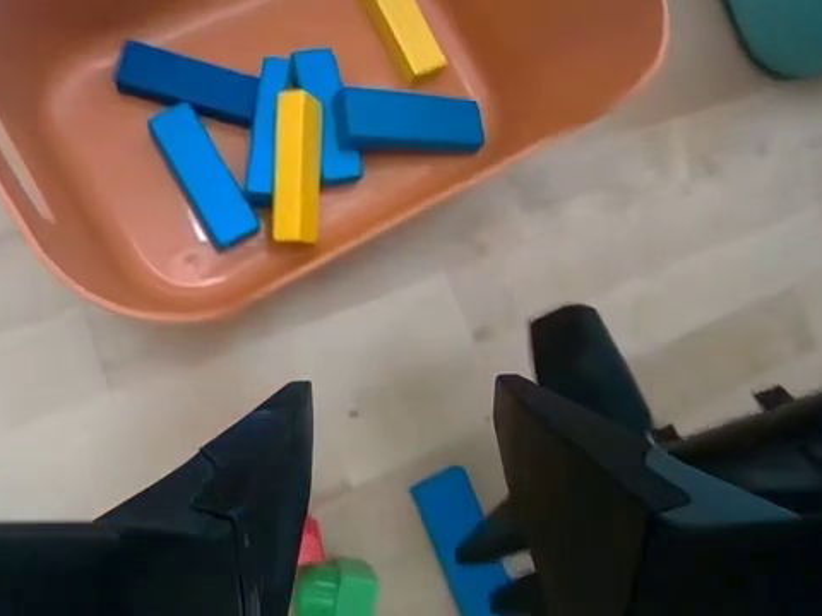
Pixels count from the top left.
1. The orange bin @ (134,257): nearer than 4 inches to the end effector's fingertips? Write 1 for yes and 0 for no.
0
